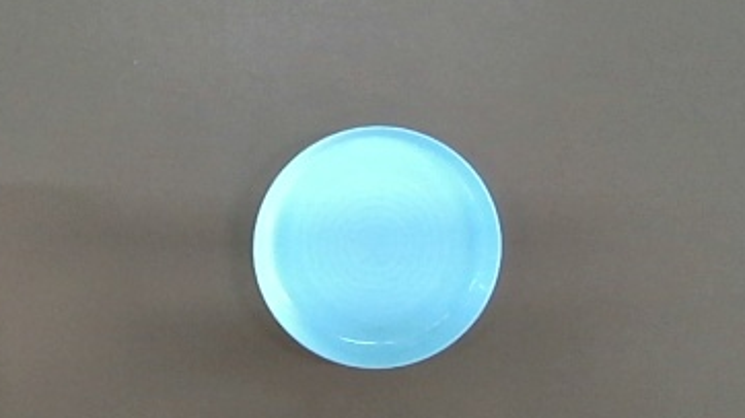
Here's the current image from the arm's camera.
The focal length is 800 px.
Input: the light blue plate at (377, 248), width
Output: about 184 millimetres
Input: distance from camera to the light blue plate at (377, 248)?
Output: about 608 millimetres
